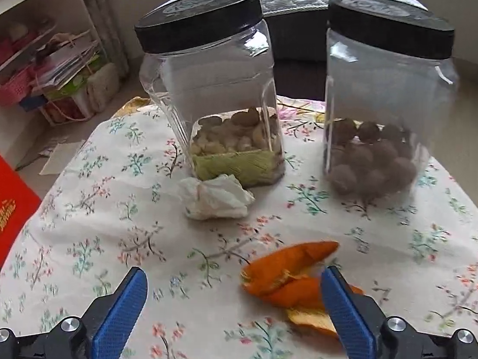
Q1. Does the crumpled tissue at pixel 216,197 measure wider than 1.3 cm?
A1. Yes.

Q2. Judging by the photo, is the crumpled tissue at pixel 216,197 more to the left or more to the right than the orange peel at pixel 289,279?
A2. left

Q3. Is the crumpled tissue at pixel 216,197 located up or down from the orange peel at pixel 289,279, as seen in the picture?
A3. up

